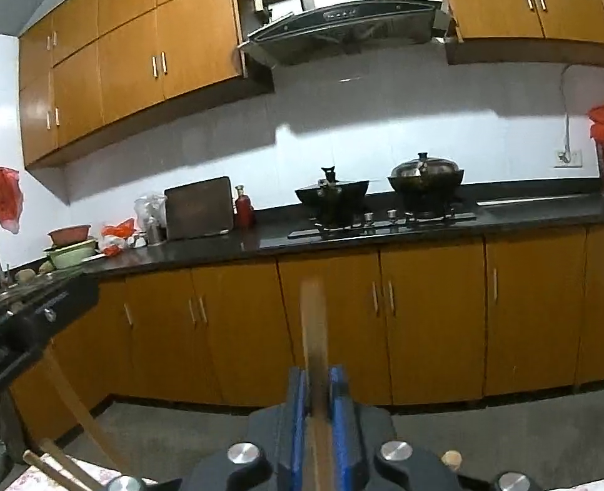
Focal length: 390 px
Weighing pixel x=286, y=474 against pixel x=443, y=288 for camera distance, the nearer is pixel x=286, y=474.
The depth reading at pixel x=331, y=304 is 4.7 ft.
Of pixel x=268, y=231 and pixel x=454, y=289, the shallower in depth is pixel x=454, y=289.
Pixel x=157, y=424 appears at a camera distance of 5.4 ft.
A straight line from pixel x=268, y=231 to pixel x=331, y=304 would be 1.7 ft long.
